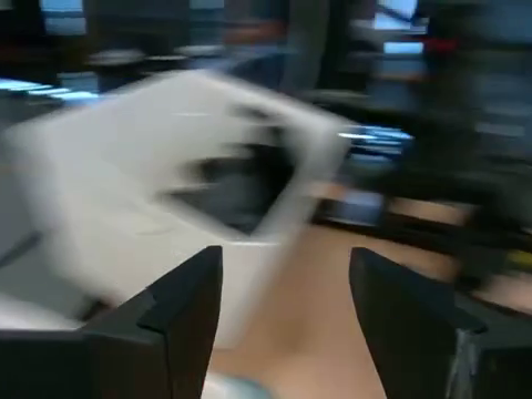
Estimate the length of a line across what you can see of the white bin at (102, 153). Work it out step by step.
Physical size: about 41.8 cm
Opposite edges: (111, 301), (208, 71)
Size in pixels = sqrt((208 - 111)^2 + (301 - 71)^2) = 250 px
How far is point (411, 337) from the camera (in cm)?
7.1
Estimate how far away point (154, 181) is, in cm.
60.3
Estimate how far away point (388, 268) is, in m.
0.09
